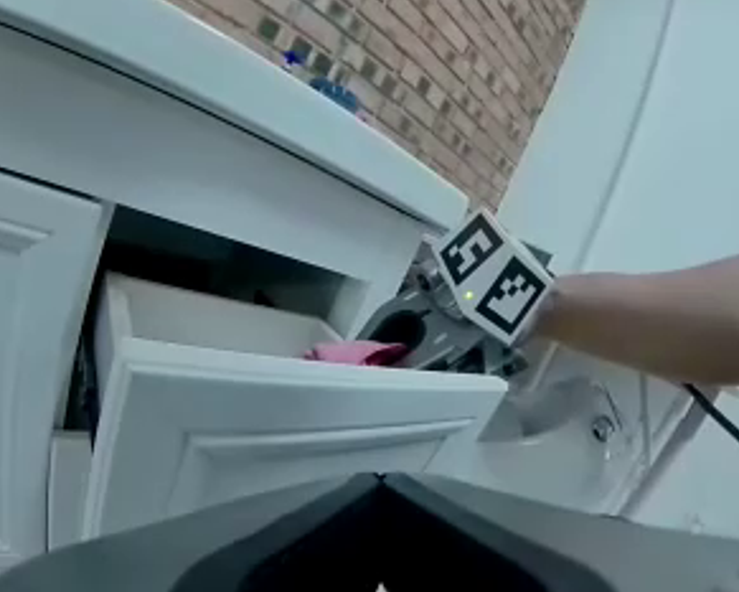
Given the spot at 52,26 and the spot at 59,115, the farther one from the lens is the spot at 59,115.
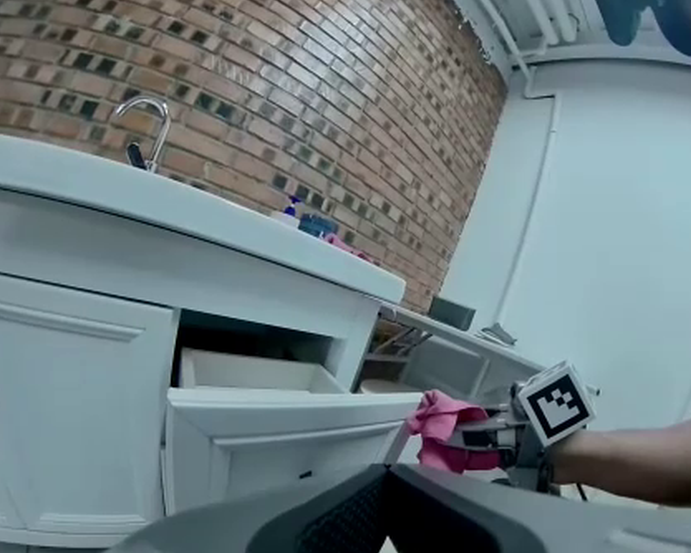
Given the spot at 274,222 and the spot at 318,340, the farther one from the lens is the spot at 318,340.
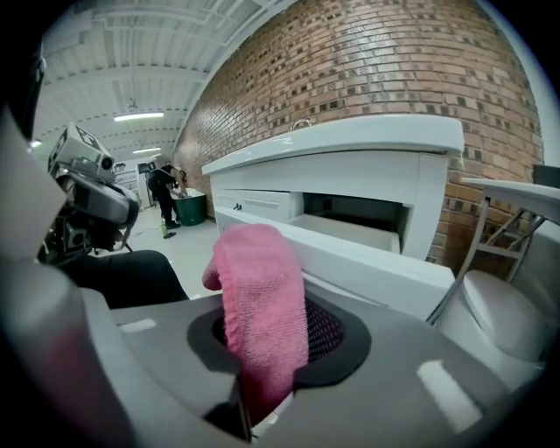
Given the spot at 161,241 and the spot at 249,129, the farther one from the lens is the spot at 161,241.
